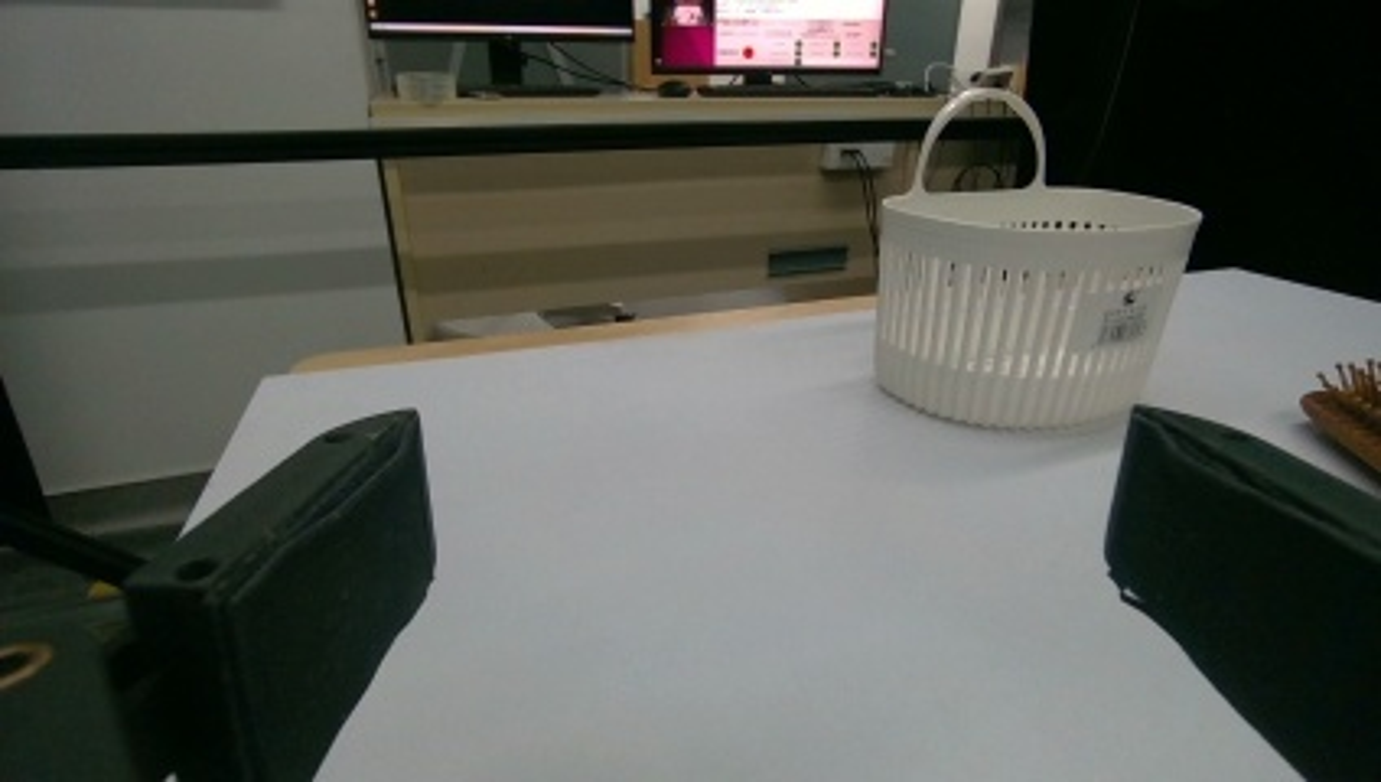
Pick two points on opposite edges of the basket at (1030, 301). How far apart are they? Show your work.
Actual size ≈ 14.6 cm
Opposite edges: (880, 222), (1167, 318)
Size in pixels = √((1167 − 880)² + (318 − 222)²) = 303 px
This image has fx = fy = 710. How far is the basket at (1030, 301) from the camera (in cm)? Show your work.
Depth = focal length × actual size ÷ size in pixels = 710 × 14.6 ÷ 303 = 34.2 cm
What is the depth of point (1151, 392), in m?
0.397
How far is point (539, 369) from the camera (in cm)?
42.9
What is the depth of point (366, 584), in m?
0.074
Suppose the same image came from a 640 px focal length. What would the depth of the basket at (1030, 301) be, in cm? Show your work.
Depth = focal length × actual size ÷ size in pixels = 640 × 14.6 ÷ 303 = 30.8 cm
